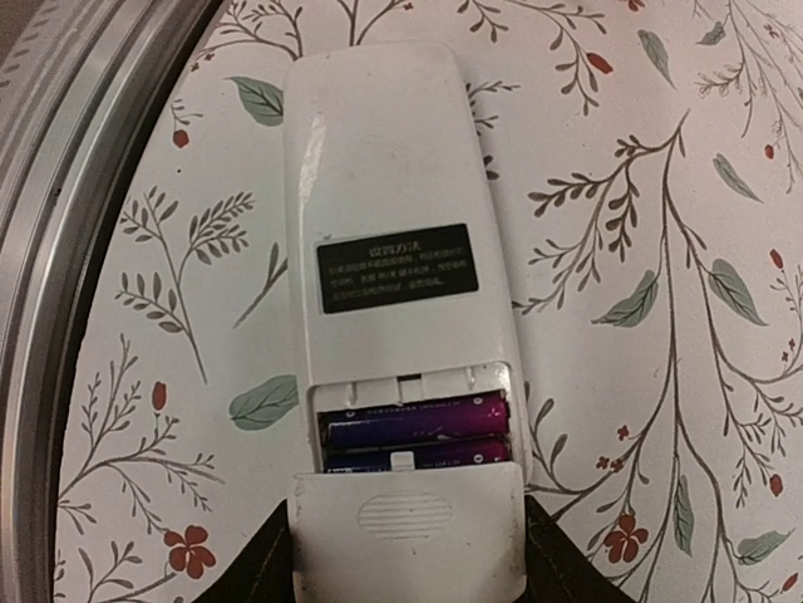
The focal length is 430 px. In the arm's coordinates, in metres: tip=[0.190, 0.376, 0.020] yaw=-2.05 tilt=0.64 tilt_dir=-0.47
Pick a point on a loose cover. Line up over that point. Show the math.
Loose cover: pixel (408, 521)
Where the gripper would land: (409, 517)
Gap right in the picture ≈ 0.000 m
Gap up in the picture ≈ 0.004 m
Picture right, in the arm's axes = (cos(yaw), sin(yaw)) = (cos(-2.05), sin(-2.05)) = (-0.461, -0.887)
Picture up, in the arm's axes = (-sin(yaw), cos(yaw)) = (0.887, -0.461)
Move = gap right × picture right + gap up × picture up = 0.000 × (-0.461, -0.887) + 0.004 × (0.887, -0.461) = (0.004, -0.002) m
New position = tip + move = (0.190, 0.376) + (0.004, -0.002) = (0.194, 0.374) m
Distance to move = √(0.004² + (-0.002)²) = 0.004 m
Lined up before the move (within 0.02 m)? 0.004 < 0.02, so yes
